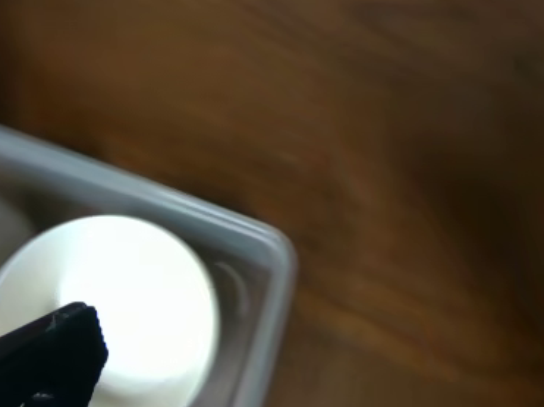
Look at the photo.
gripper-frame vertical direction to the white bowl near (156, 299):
down
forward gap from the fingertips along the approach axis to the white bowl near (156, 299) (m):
0.137
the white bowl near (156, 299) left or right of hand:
left
